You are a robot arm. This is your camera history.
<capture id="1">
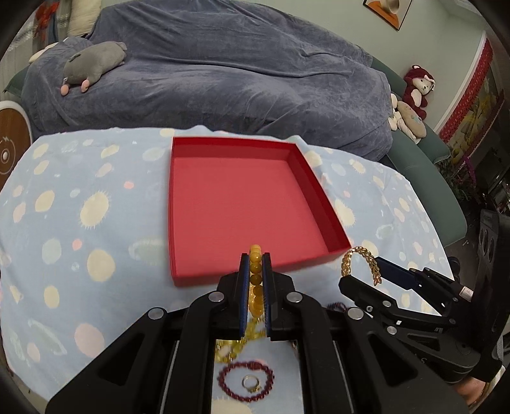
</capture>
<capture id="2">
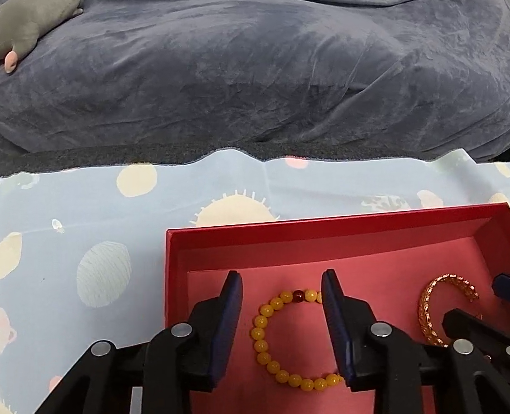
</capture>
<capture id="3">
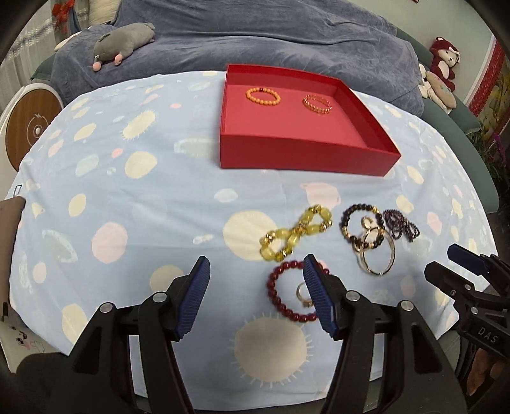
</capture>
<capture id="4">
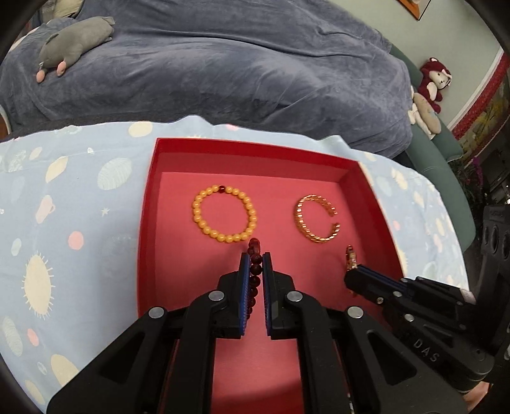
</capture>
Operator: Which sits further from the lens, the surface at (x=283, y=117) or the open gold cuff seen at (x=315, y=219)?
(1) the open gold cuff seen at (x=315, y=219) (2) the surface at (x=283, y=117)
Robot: (2)
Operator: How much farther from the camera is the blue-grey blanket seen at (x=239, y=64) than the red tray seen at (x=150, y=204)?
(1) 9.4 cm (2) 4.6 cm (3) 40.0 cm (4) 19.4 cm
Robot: (3)
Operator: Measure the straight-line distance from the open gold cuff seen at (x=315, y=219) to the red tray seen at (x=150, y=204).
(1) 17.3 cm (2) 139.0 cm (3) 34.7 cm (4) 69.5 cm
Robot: (1)
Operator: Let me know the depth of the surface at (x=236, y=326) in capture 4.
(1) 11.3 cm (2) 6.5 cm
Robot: (2)
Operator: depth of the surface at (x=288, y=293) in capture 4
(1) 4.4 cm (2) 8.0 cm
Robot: (2)
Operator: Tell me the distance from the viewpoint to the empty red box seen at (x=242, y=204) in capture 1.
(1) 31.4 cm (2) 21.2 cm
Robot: (1)
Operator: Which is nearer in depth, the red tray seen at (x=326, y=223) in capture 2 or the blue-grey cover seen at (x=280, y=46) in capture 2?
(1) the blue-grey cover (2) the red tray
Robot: (2)
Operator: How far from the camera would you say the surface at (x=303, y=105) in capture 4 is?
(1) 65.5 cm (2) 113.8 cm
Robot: (1)
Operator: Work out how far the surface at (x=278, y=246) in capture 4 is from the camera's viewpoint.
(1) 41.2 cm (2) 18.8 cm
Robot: (2)
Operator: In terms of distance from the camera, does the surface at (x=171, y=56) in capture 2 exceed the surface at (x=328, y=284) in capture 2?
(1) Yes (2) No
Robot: (1)
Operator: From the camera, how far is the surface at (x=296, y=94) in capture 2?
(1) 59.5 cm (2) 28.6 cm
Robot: (1)
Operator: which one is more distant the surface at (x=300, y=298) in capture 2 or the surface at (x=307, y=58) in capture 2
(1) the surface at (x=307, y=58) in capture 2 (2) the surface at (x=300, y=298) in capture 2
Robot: (1)
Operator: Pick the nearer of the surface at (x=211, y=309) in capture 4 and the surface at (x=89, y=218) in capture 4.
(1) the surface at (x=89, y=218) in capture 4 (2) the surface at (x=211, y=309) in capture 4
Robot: (2)
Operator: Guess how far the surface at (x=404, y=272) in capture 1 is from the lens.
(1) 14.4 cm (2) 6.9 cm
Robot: (1)
